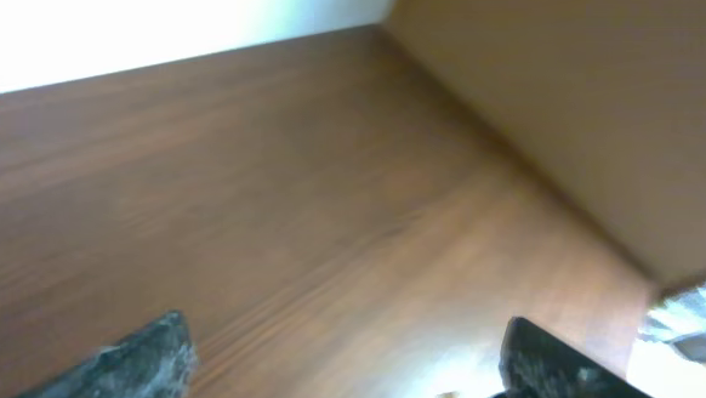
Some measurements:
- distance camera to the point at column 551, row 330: 22.6 inches
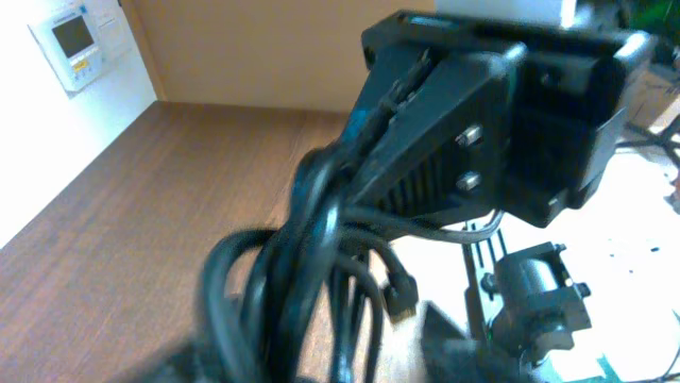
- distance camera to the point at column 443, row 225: 5.5 inches
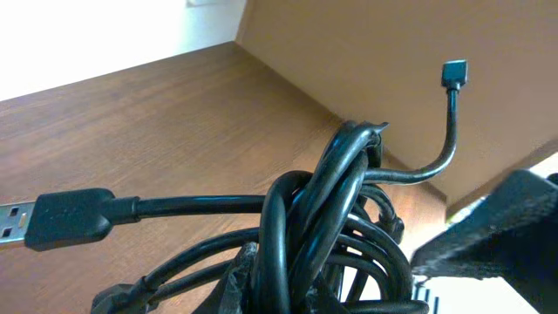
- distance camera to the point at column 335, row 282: 4.8 inches
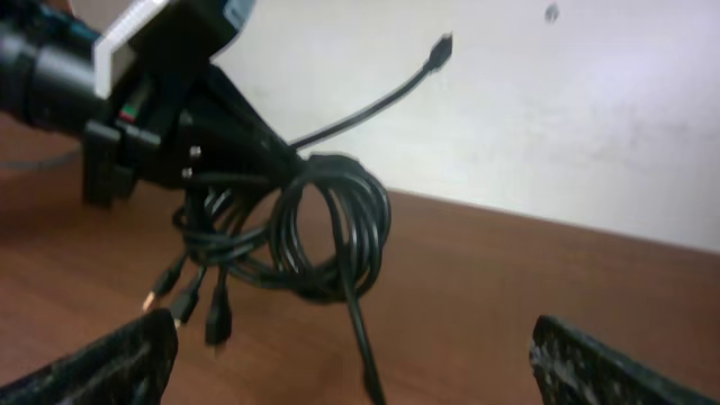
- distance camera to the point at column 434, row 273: 21.3 inches
